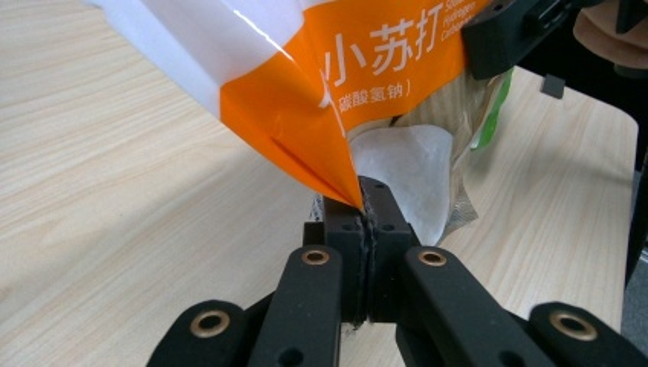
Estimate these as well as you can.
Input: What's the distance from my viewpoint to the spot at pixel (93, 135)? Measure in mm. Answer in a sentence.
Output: Seen from the camera, the spot at pixel (93, 135) lies at a depth of 213 mm.
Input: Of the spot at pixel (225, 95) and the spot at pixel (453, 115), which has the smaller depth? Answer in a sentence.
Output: Of the spot at pixel (225, 95) and the spot at pixel (453, 115), the lower depth value goes to the spot at pixel (225, 95).
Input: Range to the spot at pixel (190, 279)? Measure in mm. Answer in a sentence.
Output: The spot at pixel (190, 279) appears at a camera distance of 160 mm.
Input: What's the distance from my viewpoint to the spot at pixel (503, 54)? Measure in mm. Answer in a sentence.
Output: The z-distance from the camera to the spot at pixel (503, 54) is 111 mm.
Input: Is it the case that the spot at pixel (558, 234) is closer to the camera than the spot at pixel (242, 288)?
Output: Nope.
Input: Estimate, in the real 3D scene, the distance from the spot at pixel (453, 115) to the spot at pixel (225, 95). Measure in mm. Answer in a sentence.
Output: The estimated distance from the spot at pixel (225, 95) to the spot at pixel (453, 115) is 92 mm.
